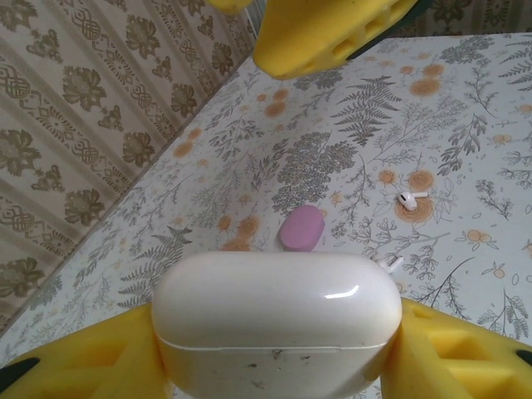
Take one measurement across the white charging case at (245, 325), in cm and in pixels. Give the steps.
Physical size: about 5.4 cm
Edge pixels: (153, 325), (398, 325)
Size in the image = 398 - 153 = 245 px
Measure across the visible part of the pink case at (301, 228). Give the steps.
Physical size: about 4.4 cm
Edge pixels: (285, 220), (319, 237)
Size in the image = sqrt((319 - 285)^2 + (237 - 220)^2) = 38 px
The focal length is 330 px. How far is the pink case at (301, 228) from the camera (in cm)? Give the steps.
Depth = focal length * physical size / size in the image = 330 * 4.4 / 38 = 38.2 cm
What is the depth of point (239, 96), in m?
0.636
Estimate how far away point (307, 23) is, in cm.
11.6
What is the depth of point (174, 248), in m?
0.451
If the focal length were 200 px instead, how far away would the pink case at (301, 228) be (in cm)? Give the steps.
Depth = focal length * physical size / size in the image = 200 * 4.4 / 38 = 23.2 cm
